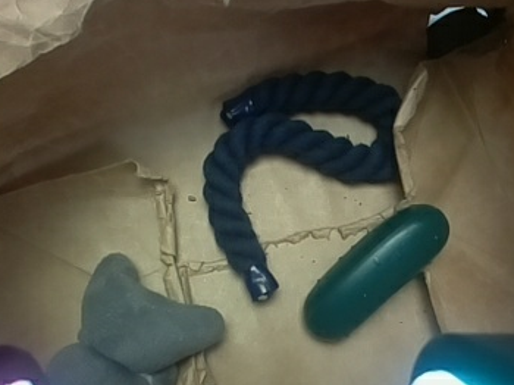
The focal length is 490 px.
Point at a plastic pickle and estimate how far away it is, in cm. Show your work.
Location: (375, 274)
Edges: (307, 329), (441, 212)
Size in the image = sqrt((441 - 307)**2 + (329 - 212)**2) = 178 px
True size ~ 7.2 cm
Depth = focal length * true size / size in the image = 490 * 7.2 / 178 = 19.8 cm
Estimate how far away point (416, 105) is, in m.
0.199
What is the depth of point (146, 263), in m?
0.217
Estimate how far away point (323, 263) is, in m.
0.218
